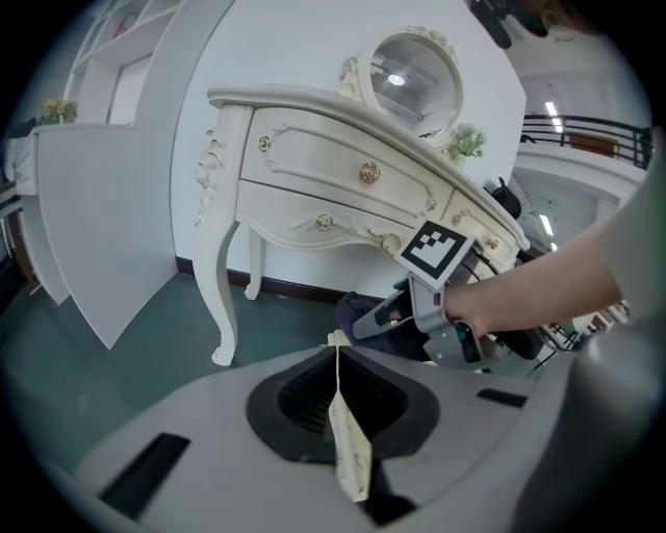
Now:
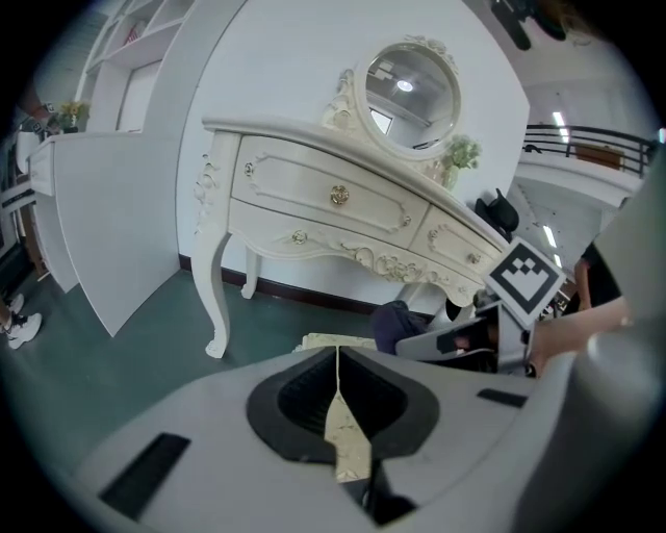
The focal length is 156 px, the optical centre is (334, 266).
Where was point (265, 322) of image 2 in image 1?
[273, 323]
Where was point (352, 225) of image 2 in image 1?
[379, 208]
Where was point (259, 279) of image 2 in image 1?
[264, 278]
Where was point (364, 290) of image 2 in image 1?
[373, 285]
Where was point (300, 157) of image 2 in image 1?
[325, 130]
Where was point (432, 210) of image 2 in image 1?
[455, 194]
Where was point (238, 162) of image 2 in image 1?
[250, 138]
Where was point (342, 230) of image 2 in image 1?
[369, 214]
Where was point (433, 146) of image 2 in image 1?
[437, 135]
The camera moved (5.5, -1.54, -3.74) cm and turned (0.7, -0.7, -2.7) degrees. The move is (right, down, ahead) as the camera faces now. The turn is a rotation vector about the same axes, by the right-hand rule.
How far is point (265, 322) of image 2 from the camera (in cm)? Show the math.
Same point in image 1: (273, 323)
Lens distortion: small
Corrected for the turn = (273, 323) rotated by (-0.7, 0.7, 2.7) degrees = (272, 322)
Disparity in x = 272 − 265 = 7 px, too small to triangulate
Depth ≈ 74.1 cm
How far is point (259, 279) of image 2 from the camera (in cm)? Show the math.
Same point in image 1: (264, 278)
Lens distortion: small
Corrected for the turn = (264, 278) rotated by (-0.7, 0.7, 2.7) degrees = (266, 277)
Disparity in x = 266 − 259 = 7 px, too small to triangulate
Depth ≈ 84.2 cm
